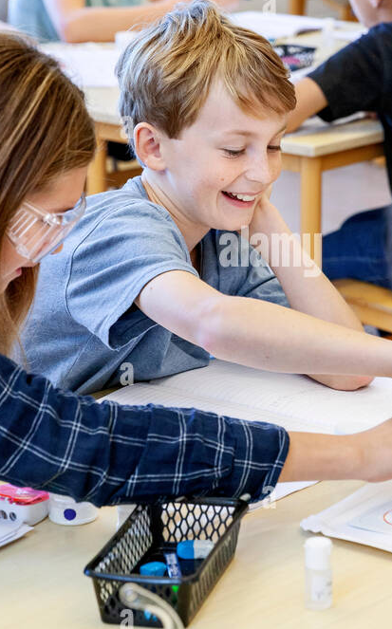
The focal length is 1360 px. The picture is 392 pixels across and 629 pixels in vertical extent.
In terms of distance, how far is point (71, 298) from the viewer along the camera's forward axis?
1657mm

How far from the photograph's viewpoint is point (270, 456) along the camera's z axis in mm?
1328

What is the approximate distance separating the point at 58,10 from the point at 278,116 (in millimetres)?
1990

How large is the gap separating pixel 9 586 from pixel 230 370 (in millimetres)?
558

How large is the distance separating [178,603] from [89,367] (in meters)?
0.60

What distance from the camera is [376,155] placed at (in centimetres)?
291

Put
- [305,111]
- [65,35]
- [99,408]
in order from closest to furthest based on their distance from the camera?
[99,408] < [305,111] < [65,35]

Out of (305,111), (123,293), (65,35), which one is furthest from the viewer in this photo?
(65,35)

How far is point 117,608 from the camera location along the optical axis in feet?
3.83

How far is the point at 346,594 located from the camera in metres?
1.20

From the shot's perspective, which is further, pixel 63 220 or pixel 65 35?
pixel 65 35

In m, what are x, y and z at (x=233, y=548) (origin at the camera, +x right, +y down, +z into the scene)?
(0.03, 0.22, 1.26)

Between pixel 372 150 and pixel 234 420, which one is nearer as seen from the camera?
pixel 234 420

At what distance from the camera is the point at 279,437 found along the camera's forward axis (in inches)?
52.8

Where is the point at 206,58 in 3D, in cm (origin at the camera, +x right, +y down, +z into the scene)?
(1, -33, 172)

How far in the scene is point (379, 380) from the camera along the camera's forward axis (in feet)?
5.59

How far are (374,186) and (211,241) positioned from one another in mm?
2924

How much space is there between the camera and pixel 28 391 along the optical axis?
1.25 metres

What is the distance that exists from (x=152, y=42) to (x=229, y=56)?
126mm

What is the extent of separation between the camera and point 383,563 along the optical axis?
1.26 metres

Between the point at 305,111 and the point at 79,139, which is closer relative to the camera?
the point at 79,139

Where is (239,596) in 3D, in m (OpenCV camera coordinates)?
(0.04, 0.25, 1.21)

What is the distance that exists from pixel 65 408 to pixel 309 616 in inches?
11.6
